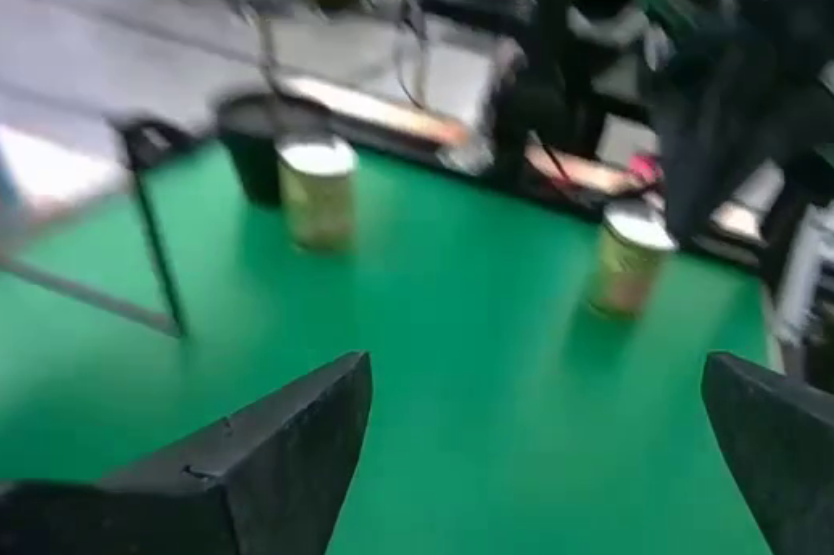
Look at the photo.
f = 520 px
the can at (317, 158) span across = 6.4 centimeters
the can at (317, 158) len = 11.0 centimeters
